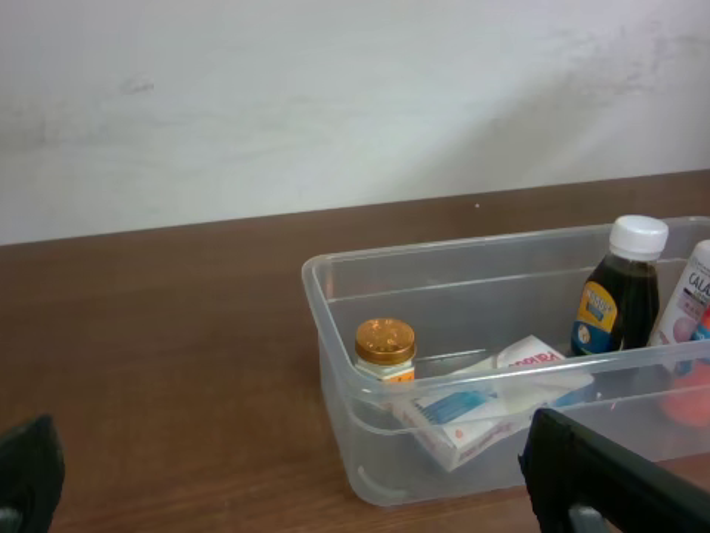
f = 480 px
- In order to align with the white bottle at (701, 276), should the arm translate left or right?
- Right.
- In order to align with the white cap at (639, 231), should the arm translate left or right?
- Right.
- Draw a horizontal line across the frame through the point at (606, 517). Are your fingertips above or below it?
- Above.
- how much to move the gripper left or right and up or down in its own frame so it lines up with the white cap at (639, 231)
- Right by 0.219 m, down by 0.041 m.
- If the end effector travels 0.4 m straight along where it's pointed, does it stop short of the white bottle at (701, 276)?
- No.
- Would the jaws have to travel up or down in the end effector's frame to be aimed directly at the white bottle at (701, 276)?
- Down.
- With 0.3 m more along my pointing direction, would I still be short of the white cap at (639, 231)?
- No.
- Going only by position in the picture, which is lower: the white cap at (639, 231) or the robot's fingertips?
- The robot's fingertips.
